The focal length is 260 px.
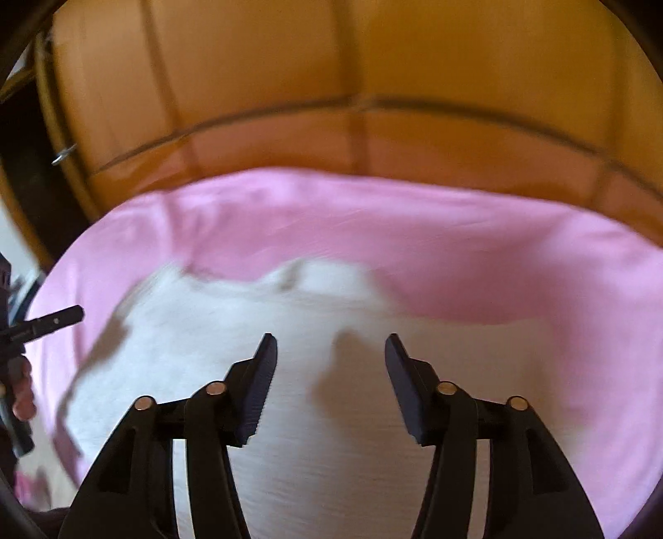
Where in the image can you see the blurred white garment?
[257,332]

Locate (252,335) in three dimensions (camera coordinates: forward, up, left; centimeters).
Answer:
(19.1, -4.9, 6.1)

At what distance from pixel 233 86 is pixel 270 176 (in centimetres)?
17.5

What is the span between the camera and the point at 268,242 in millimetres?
306

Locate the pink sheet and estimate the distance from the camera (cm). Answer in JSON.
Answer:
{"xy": [477, 257], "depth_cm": 24.3}

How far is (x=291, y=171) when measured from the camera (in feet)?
1.25

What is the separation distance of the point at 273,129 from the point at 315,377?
0.37 metres

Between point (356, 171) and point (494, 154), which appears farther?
point (356, 171)

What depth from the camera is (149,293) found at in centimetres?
23.7

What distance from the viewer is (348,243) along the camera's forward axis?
28.5cm

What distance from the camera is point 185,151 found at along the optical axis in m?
0.45

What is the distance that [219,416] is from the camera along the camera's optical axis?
6.4cm

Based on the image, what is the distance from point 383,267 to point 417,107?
216 mm

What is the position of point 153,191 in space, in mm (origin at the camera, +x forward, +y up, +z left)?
(575, 231, 503)

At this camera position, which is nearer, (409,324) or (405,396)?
(405,396)

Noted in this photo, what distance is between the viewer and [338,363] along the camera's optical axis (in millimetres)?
171

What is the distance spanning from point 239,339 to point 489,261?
0.25 m

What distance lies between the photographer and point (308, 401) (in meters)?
0.15

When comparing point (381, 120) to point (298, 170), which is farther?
point (298, 170)
